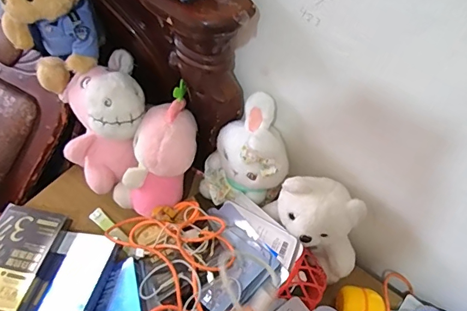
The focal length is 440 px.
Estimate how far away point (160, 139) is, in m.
0.717
